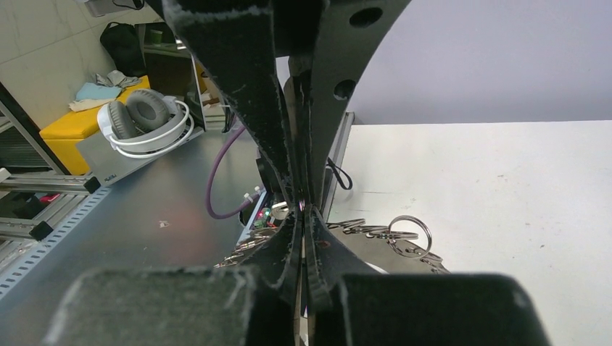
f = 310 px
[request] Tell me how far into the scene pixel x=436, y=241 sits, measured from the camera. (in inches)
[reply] Roughly 16.0 in from the viewpoint.
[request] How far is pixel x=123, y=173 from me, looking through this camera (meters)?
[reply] About 0.642 m.
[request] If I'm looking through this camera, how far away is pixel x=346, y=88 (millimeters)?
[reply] Around 105 mm.
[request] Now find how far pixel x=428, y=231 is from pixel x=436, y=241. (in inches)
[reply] It comes to 0.7 in.
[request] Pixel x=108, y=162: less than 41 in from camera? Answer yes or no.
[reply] yes
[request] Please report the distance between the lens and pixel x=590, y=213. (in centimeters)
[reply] About 39.7 cm from the camera.
